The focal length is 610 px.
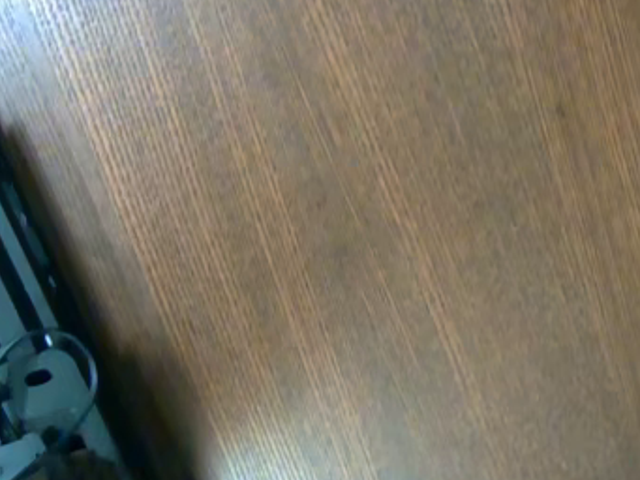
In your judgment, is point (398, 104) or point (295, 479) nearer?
point (398, 104)

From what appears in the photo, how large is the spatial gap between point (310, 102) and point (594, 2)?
0.130 m

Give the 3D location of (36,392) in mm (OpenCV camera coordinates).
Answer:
(-119, 66, 279)

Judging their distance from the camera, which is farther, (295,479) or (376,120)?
(295,479)

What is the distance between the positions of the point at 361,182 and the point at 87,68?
0.406ft

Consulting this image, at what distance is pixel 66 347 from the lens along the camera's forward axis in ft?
0.893

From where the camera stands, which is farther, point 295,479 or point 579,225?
point 295,479

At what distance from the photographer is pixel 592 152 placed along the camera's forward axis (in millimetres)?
259

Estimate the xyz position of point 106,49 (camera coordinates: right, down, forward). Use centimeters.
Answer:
(-8.7, -7.9, 27.5)

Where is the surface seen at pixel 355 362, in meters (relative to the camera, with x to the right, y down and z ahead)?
(0.017, 0.057, 0.282)

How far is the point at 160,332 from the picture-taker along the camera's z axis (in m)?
0.289

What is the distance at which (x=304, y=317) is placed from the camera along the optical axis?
28.1cm

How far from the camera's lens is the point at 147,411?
284 mm

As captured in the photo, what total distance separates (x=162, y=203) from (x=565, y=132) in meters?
0.180

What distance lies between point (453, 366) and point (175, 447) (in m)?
0.135

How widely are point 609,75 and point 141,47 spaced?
7.90 inches

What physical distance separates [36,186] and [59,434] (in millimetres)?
107

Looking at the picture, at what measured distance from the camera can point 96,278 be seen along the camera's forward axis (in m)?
0.288

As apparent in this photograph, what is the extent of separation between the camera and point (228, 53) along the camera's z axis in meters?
0.270

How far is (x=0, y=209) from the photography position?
0.264m

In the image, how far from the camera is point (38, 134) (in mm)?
282
